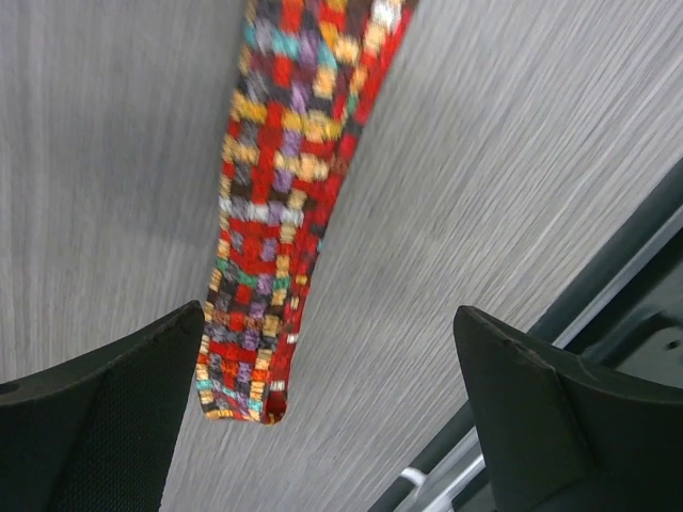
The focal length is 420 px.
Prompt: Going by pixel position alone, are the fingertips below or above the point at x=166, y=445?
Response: above

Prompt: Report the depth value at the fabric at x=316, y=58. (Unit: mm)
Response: about 118 mm

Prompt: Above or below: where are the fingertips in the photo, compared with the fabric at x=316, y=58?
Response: below

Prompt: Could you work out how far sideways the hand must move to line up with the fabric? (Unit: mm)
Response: left: 4 mm

